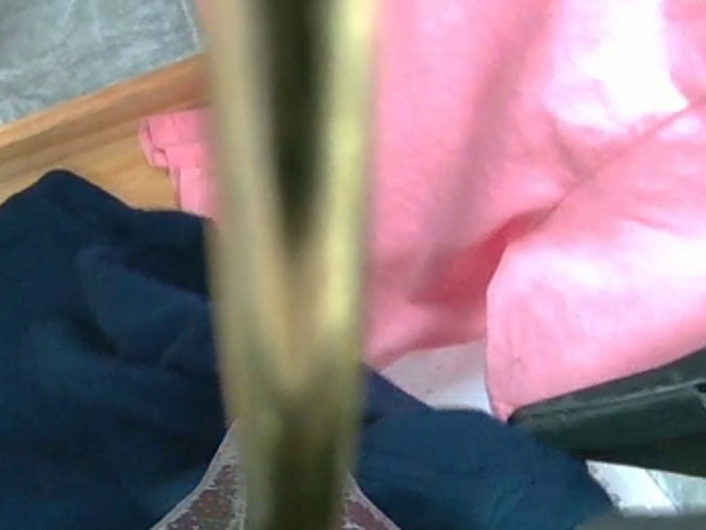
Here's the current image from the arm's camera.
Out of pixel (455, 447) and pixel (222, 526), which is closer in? Should be pixel (222, 526).
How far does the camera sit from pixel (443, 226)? Its depth is about 38.3 centimetres.
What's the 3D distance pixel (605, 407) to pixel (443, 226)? Estimated: 19.5 centimetres.
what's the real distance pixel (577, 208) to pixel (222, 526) I get 24.3 centimetres.
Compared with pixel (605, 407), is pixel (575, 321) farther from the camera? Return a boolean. true
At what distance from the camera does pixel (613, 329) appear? Pixel (613, 329) sits about 30.8 centimetres away.
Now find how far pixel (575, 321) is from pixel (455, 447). Somewhere around 14.0 centimetres.
